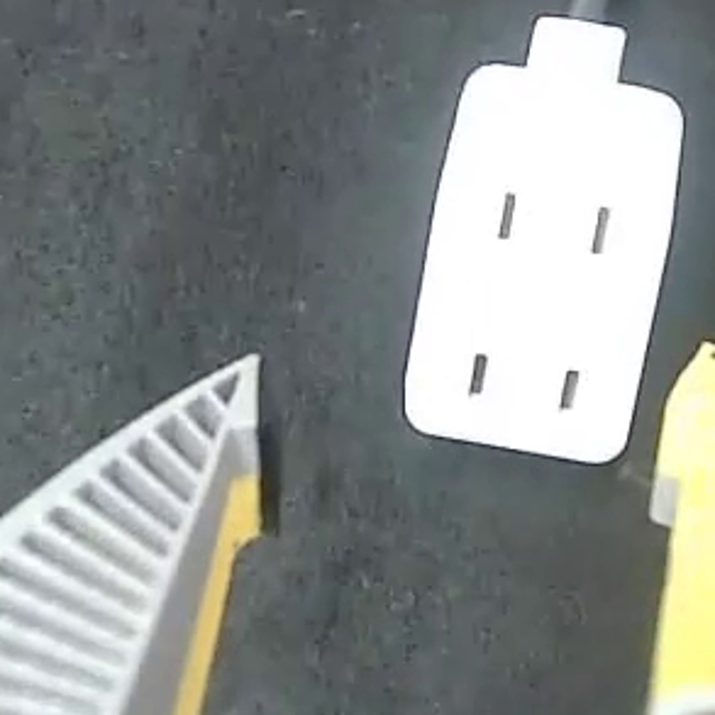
length estimate for the white socket: 5.6 centimetres.
width (the white socket): 3.0 centimetres.
the white socket z distance from camera: 13.9 centimetres.
